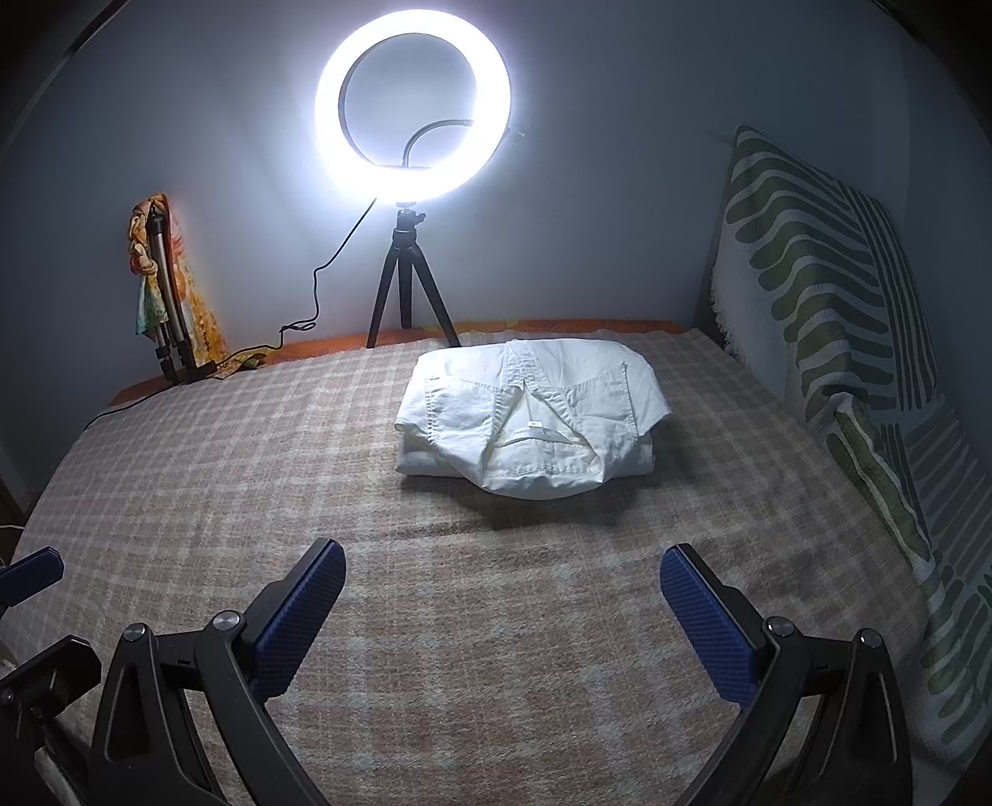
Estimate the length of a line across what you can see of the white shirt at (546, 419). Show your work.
Physical size ~ 25.5 cm
Edge pixels: (395, 423), (667, 416)
Apparent size = sqrt((667 - 395)**2 + (423 - 416)**2) = 272 px
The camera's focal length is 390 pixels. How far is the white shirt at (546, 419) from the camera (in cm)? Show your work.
Distance from the camera = focal length * physical size / apparent size = 390 * 25.5 / 272 = 36.6 cm
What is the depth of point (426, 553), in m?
0.28
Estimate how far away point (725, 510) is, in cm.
31.7
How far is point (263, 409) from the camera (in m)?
0.43
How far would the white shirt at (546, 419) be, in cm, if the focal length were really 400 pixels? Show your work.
Distance from the camera = focal length * physical size / apparent size = 400 * 25.5 / 272 = 37.5 cm
